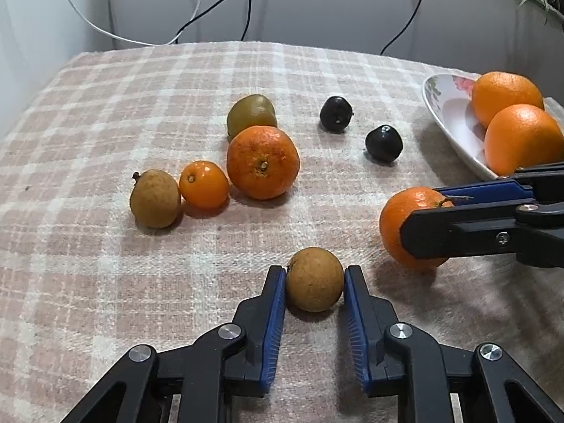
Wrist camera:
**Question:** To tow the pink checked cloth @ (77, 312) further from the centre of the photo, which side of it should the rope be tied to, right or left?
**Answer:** left

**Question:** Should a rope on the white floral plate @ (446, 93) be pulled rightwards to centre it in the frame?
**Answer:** no

